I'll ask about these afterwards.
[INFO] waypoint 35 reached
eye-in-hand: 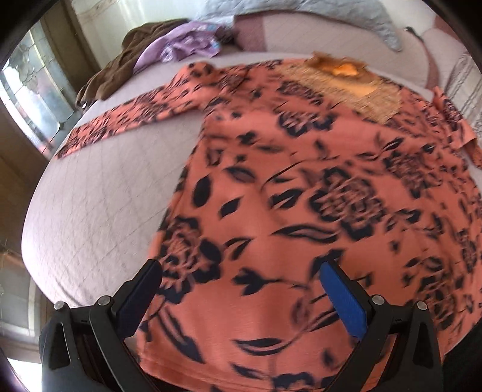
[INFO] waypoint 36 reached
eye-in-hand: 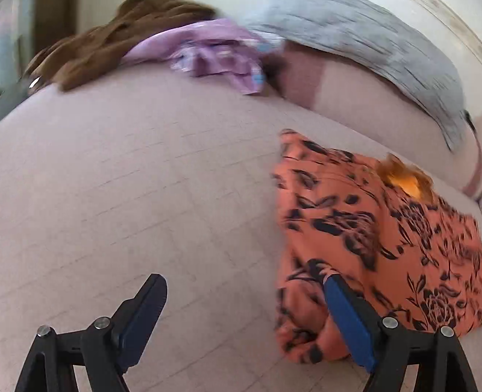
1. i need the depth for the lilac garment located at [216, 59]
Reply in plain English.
Its depth is about 36.9 centimeters.
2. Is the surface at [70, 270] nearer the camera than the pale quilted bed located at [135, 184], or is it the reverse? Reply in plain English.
Going with the surface at [70, 270].
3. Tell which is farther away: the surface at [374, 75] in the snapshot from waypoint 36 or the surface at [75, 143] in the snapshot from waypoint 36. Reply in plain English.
The surface at [374, 75] in the snapshot from waypoint 36 is more distant.
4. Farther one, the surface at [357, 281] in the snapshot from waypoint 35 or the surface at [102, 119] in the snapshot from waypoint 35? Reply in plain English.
The surface at [102, 119] in the snapshot from waypoint 35 is the more distant one.
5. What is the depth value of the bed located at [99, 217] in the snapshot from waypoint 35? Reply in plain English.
Its depth is about 18.2 centimeters.
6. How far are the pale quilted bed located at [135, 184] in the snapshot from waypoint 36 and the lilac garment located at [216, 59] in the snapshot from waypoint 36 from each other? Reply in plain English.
The distance is about 30.2 centimeters.
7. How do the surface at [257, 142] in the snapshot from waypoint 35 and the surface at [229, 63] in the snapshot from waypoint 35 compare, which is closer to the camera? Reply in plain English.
The surface at [257, 142] in the snapshot from waypoint 35 is nearer the lens.
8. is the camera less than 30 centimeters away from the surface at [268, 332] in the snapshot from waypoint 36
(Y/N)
Y
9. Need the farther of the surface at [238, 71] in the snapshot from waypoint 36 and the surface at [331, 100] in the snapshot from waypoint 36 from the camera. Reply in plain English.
Farther: the surface at [331, 100] in the snapshot from waypoint 36
